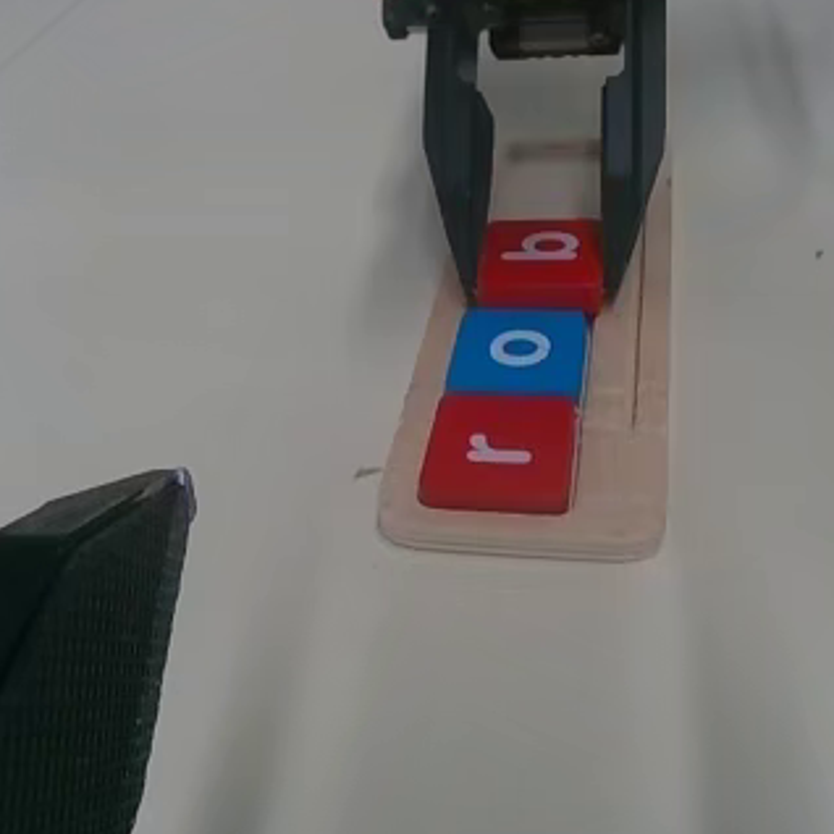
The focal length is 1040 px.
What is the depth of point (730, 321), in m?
0.255
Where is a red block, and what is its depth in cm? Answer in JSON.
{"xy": [499, 452], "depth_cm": 21.8}
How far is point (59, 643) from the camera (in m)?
0.072
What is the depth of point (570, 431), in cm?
22.2
